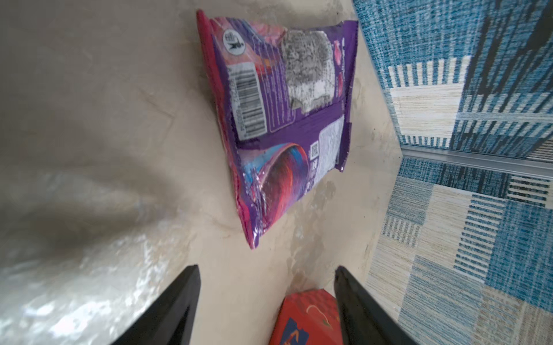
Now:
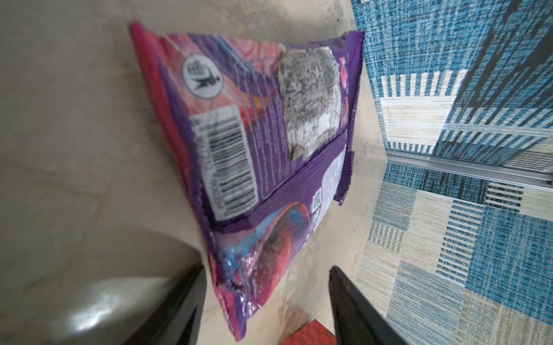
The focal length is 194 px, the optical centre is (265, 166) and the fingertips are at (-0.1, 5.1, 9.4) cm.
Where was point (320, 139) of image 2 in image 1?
[316, 101]
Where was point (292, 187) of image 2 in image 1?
[293, 131]
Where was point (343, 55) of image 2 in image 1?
[337, 38]
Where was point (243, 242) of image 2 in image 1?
[256, 159]
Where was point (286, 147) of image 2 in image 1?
[287, 98]
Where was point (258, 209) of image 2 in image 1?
[267, 138]
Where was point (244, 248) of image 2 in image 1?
[257, 165]
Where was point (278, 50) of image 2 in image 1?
[282, 30]
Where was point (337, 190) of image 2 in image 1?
[338, 158]
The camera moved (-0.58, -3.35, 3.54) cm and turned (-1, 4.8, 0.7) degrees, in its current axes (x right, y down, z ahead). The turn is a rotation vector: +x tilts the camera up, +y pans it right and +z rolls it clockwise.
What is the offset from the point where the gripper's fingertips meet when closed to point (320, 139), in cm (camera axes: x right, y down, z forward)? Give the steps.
In image 1: (316, 101)
Lens distortion: small, but non-square pixels can throw off triangulation
Depth by eye ≈ 11.0 cm
Right of the camera = (x - centre x) × depth / focal length = (320 - 265) × 11.0 / 194 = 3.1 cm
Down from the camera = (y - centre y) × depth / focal length = (139 - 166) × 11.0 / 194 = -1.5 cm
From the fingertips = (right, down, depth) - fingertips = (3.1, -1.5, 11.0) - (-0.1, 5.1, 9.4) = (3.2, -6.6, 1.6) cm
Between the fingers? no
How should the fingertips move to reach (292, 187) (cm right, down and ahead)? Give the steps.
In image 1: (293, 131)
Lens distortion: small
With the camera's turn undone = (293, 131) rotated by (1, -4.8, -0.7) degrees = (276, 128)
Disparity in y = 128 - 187 = -59 px
Pixels from centre = 128 - 166 = -38 px
Depth = (focal length × move down - pixels from centre × move ahead) / disparity = (194 × (-3.35) - (-38) × 3.54) / (-59) = (-649.9 - (-134.52)) / (-59) = -515.38 / (-59) = 8.7 cm
Right of the camera = (x - centre x) × depth / focal length = (292 - 265) × 8.7 / 194 = 1.2 cm
Down from the camera = (y - centre y) × depth / focal length = (187 - 166) × 8.7 / 194 = 0.9 cm
From the fingertips = (right, down, depth) - fingertips = (1.2, 0.9, 8.7) - (-0.1, 5.1, 9.4) = (1.3, -4.2, -0.7) cm
Between the fingers? no
